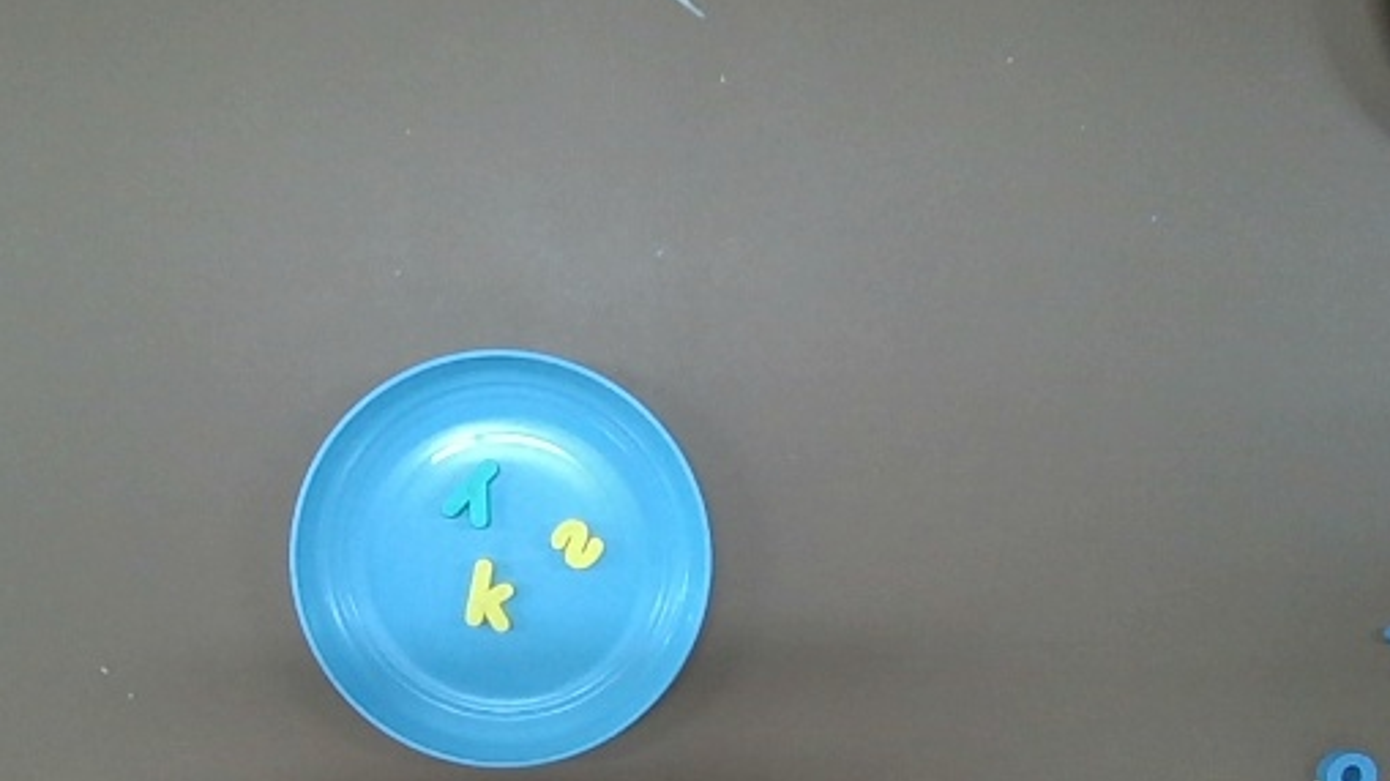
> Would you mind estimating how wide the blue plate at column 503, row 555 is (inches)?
7.8 inches
